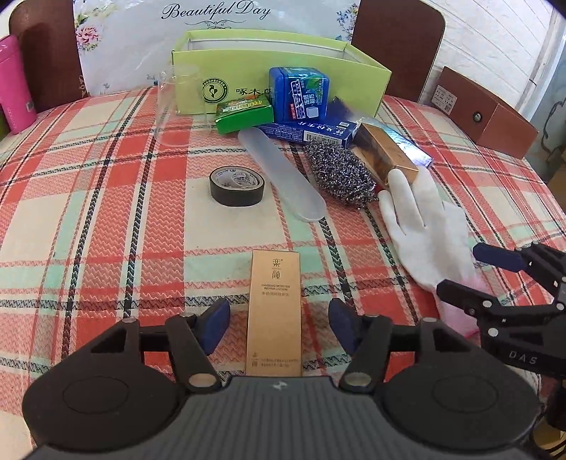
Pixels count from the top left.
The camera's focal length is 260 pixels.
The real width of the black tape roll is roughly 0.045 m.
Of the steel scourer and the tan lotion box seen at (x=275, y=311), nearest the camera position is the tan lotion box.
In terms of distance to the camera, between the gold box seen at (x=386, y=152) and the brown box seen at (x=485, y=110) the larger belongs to the brown box.
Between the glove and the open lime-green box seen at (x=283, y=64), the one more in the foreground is the glove.
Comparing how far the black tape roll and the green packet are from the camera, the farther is the green packet.
